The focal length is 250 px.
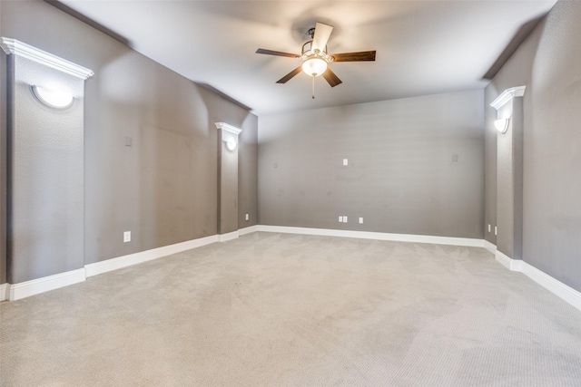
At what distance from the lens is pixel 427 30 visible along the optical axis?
2791 mm

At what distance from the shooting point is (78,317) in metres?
1.89

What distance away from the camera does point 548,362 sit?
4.63 feet

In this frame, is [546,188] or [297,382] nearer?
[297,382]

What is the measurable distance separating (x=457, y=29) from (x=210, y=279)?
379 centimetres

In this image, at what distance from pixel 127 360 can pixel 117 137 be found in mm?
2596

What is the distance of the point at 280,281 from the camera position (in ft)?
8.79

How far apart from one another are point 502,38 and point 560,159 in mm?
1573

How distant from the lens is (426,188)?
15.6 feet

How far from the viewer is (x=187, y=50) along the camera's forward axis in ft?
10.6

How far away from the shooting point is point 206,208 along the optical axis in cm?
449

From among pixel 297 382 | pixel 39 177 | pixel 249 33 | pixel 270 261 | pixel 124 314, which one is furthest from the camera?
pixel 270 261

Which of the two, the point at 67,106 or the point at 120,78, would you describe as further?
the point at 120,78

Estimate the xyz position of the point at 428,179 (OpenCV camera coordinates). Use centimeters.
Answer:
(257, -25, 473)

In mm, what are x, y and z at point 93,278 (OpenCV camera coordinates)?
(-2100, 908, 2709)

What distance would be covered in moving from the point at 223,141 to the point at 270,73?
1544 mm

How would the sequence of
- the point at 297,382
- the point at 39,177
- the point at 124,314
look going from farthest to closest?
1. the point at 39,177
2. the point at 124,314
3. the point at 297,382

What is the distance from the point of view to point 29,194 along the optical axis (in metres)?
2.27

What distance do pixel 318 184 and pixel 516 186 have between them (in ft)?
10.8

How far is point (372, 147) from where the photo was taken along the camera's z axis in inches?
202

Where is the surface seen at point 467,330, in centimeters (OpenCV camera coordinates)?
(121, 94, 174)

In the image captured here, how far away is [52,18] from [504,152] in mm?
5270
